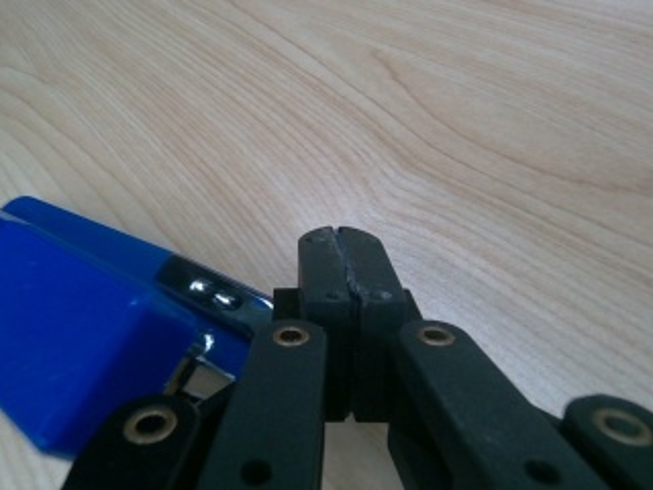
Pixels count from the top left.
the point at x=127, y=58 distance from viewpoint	203 millimetres
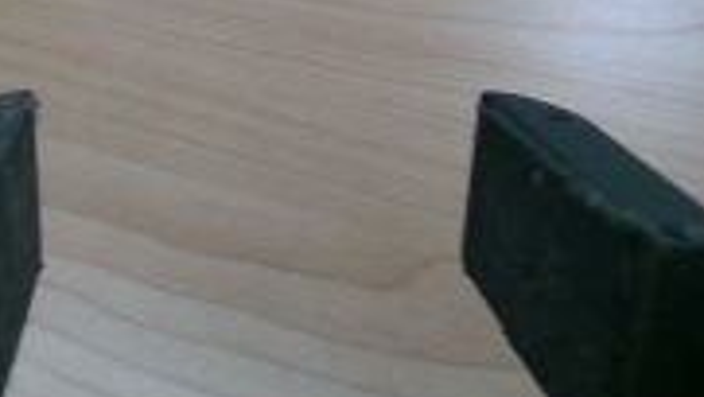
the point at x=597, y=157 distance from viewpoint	88 millimetres
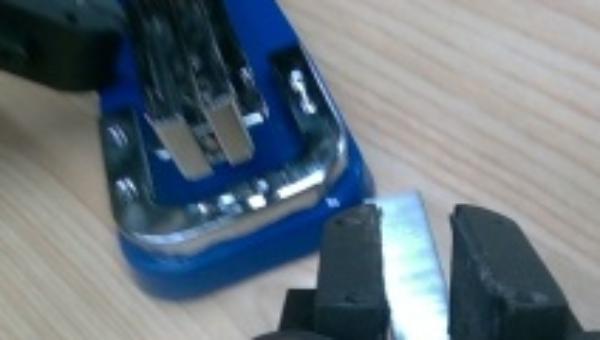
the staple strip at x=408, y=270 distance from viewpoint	104 millimetres
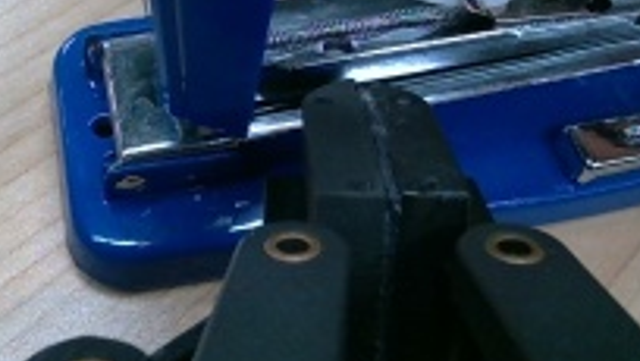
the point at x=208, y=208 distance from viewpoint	107 millimetres
